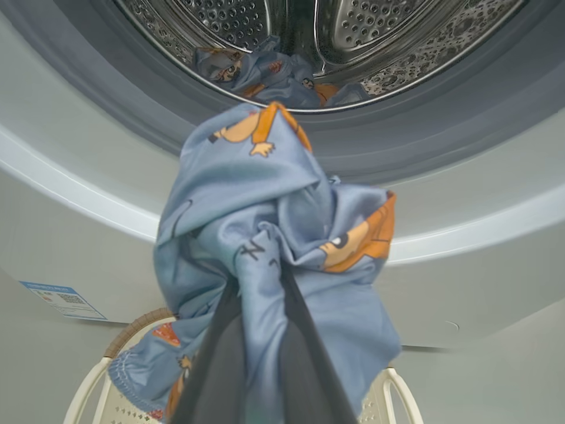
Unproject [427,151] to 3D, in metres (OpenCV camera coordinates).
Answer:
(0.094, -0.040, 0.199)

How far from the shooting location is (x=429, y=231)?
0.851 feet

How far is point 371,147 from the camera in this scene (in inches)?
8.29

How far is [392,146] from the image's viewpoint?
20.5 cm

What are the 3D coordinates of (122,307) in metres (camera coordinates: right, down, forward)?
(-0.192, 0.114, 0.327)

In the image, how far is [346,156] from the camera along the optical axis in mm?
216

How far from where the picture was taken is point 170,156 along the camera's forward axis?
8.05 inches

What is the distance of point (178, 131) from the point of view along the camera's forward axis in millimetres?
194

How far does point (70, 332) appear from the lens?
0.34 meters

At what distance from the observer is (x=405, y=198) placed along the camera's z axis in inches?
8.83

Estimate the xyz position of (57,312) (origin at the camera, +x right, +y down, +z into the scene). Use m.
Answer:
(-0.292, 0.131, 0.341)

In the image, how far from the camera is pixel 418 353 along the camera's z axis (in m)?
0.49
